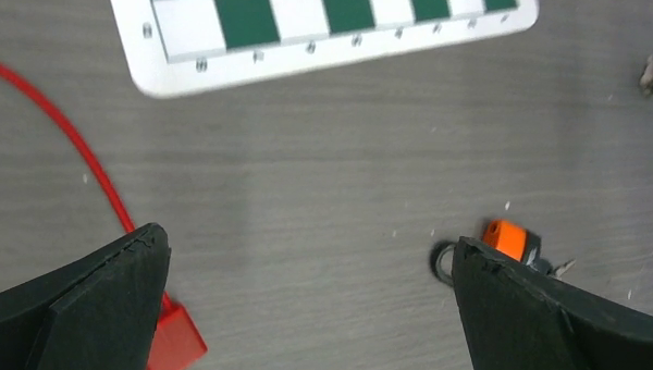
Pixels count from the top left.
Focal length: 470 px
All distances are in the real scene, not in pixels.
Measured point to point, the point at <546, 105> and the point at <416, 41> are 0.147 m apart.
Measured from the camera, the point at <607, 127> is 0.454 m away.
A straight line from the point at <607, 127> to the point at <528, 33> would be 0.132 m long.
By my estimate, the point at <528, 33> is 0.408 m from the camera.
